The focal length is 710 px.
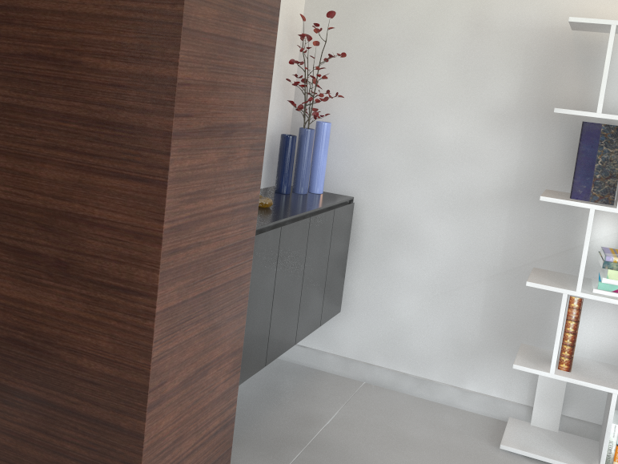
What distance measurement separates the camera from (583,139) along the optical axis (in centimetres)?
282

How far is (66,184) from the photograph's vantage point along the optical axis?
1.99 metres

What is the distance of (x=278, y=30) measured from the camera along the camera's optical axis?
10.6 feet

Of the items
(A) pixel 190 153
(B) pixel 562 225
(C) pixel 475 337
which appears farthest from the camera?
(C) pixel 475 337

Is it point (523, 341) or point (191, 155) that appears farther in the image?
point (523, 341)

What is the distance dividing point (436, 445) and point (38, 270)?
5.98 ft

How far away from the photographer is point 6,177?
6.79ft

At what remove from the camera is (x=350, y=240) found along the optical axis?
3.53 m

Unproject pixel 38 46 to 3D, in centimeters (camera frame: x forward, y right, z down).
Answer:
(196, -76, -52)

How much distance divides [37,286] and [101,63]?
2.22 feet

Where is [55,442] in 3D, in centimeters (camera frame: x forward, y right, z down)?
(213, -74, 61)

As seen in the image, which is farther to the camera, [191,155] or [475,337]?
[475,337]

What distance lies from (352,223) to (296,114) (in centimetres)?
62

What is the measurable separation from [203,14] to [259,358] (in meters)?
1.38

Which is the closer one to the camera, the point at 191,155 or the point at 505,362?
the point at 191,155

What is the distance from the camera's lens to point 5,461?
2223 millimetres

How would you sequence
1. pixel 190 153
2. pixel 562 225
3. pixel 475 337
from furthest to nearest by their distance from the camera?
pixel 475 337
pixel 562 225
pixel 190 153

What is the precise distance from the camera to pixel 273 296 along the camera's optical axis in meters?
2.75

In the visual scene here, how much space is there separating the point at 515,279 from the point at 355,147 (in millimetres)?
974

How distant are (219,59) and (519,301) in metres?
1.94

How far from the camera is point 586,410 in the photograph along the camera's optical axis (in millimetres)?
3206

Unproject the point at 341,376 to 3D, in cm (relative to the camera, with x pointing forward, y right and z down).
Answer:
(364, 17, 73)

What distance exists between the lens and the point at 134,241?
192 cm
